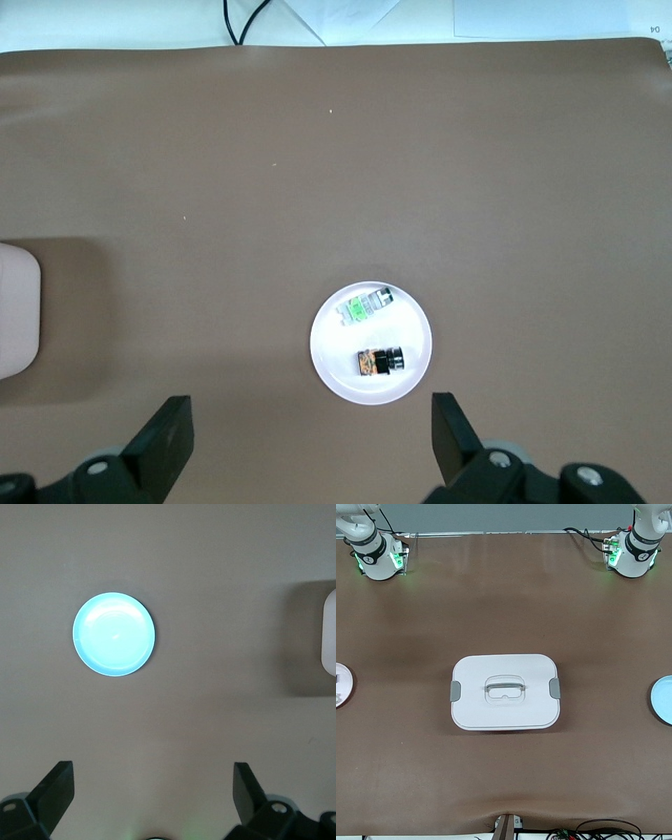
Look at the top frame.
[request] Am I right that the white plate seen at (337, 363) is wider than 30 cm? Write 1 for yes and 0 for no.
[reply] 0
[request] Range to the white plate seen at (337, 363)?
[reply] Estimated at 0.63 m.
